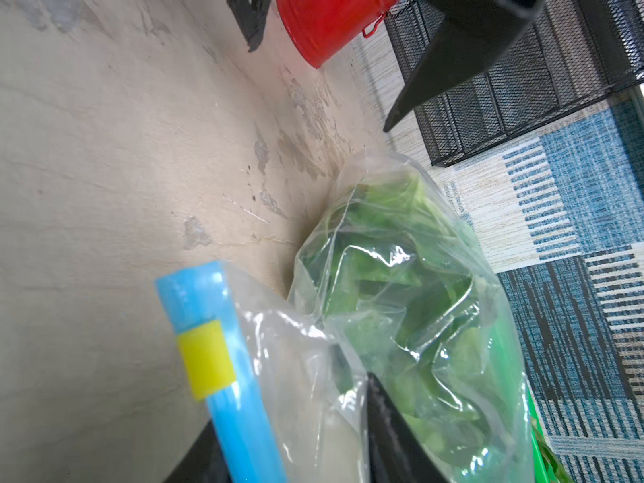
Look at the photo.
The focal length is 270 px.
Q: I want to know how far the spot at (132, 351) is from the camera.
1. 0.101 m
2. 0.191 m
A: 1. 0.101 m
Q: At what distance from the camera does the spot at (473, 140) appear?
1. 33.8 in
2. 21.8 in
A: 2. 21.8 in
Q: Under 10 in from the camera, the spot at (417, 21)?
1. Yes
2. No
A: 2. No
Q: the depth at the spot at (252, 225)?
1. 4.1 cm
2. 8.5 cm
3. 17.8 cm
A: 3. 17.8 cm
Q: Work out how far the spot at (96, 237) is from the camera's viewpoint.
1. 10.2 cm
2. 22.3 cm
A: 1. 10.2 cm
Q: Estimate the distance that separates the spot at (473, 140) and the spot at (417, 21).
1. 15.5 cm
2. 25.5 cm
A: 2. 25.5 cm
